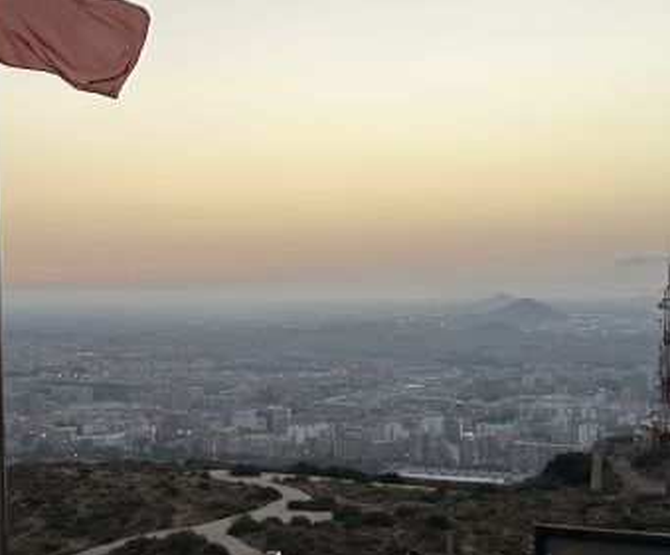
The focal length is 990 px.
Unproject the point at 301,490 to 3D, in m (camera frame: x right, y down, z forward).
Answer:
(-1.30, 8.31, 38.04)

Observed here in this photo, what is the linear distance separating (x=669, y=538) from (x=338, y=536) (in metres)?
20.4

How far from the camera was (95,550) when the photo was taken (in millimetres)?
29066

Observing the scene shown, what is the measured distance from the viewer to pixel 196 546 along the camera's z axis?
27.2 meters

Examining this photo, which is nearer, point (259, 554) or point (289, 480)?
point (259, 554)

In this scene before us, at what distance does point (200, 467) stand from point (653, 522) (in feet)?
79.0

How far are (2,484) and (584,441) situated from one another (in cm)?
7114

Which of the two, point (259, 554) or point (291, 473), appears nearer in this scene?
point (259, 554)

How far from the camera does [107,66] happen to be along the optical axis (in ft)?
26.5

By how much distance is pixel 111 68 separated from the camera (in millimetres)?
8109

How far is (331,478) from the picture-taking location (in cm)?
4291

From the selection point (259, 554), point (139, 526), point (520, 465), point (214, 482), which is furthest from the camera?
point (520, 465)

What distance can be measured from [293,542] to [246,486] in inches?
438

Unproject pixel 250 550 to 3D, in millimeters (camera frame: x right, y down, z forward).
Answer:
(-2386, 7712, 27390)

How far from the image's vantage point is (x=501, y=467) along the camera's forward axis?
66779 millimetres

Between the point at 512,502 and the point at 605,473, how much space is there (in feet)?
40.5

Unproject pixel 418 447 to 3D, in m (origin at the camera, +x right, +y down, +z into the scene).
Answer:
(6.24, 12.92, 75.17)

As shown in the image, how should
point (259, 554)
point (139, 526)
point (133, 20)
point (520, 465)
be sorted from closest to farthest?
point (133, 20) → point (259, 554) → point (139, 526) → point (520, 465)

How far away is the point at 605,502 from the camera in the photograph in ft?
109

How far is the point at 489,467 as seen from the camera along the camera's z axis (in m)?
67.0

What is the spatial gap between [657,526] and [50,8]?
2305 cm

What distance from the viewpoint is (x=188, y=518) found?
33038 mm

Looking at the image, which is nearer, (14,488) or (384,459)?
(14,488)
